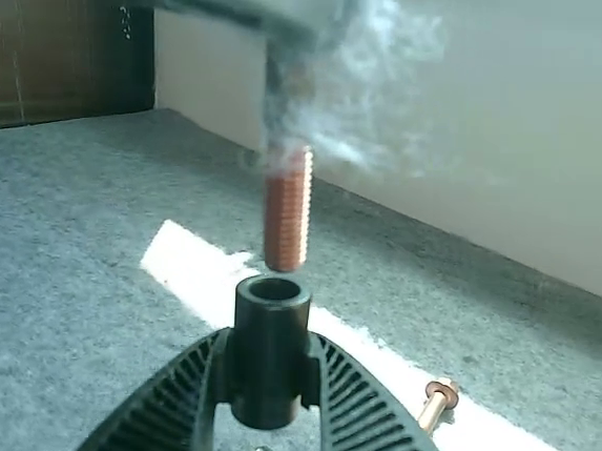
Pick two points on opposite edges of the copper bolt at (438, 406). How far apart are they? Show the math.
Physical span ≈ 3.1 cm
Endpoints: (433, 429), (445, 377)
Span in pixels = sqrt((445 - 433)^2 + (429 - 377)^2) = 53 px
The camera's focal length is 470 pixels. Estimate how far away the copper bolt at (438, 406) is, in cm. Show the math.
Distance from the camera = focal length * physical span / span in pixels = 470 * 3.1 / 53 = 27.5 cm
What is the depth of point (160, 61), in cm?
70.8
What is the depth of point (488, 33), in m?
0.411
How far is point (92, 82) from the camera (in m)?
0.664
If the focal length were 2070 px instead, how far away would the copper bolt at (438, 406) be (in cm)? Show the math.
Distance from the camera = focal length * physical span / span in pixels = 2070 * 3.1 / 53 = 121.1 cm
